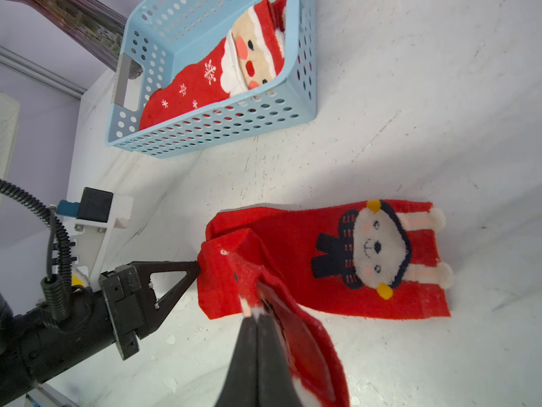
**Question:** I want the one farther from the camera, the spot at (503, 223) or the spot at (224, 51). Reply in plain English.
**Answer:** Farther: the spot at (224, 51)

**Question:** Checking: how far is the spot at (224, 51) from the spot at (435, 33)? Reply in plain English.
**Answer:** Estimated: 7.7 inches.

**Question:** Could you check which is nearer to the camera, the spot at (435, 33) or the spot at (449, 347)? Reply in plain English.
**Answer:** The spot at (449, 347) is nearer.

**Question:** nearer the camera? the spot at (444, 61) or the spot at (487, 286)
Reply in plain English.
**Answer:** The spot at (487, 286) is in front.

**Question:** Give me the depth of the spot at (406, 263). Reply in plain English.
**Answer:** Around 6.9 inches.

